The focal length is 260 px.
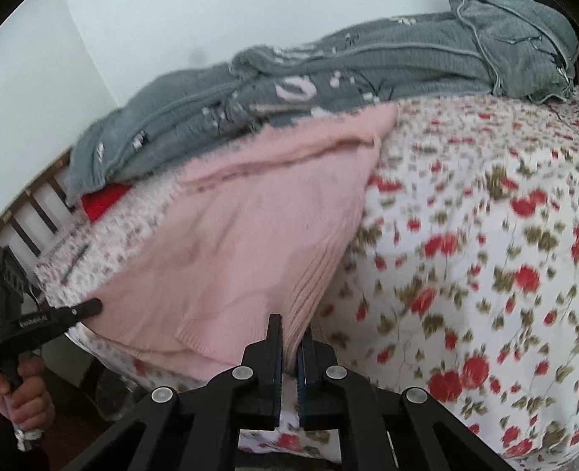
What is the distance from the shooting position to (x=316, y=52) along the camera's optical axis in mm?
543

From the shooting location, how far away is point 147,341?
214 mm

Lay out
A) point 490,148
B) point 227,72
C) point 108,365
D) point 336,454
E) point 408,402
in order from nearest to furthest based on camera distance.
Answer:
point 408,402 < point 336,454 < point 490,148 < point 108,365 < point 227,72

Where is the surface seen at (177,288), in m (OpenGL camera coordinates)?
(-0.117, -0.054, -0.248)

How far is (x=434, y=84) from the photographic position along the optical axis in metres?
0.429

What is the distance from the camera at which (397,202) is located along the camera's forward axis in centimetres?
20.9

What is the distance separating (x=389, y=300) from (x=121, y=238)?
1.727 ft

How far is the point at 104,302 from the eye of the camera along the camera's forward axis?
0.848 ft

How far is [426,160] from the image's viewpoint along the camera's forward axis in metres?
0.245

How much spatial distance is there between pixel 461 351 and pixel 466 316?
22mm

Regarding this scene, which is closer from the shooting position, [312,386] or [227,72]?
[312,386]

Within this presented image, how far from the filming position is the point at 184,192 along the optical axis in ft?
1.508

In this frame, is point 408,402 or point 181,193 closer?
point 408,402

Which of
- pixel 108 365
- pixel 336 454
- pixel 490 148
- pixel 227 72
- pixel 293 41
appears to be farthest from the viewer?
pixel 293 41

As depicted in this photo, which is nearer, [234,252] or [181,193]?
[234,252]

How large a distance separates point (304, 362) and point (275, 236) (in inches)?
6.26

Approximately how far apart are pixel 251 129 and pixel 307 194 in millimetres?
471

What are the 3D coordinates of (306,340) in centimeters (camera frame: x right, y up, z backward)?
(0.7, -4.3, -9.9)

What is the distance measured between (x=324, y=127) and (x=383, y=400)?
0.409 meters

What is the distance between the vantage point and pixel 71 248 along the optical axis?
27.63 inches

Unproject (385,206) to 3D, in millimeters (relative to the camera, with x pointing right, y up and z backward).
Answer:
(83, 26, -211)

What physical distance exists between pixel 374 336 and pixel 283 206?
0.167m

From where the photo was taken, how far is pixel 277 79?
553mm
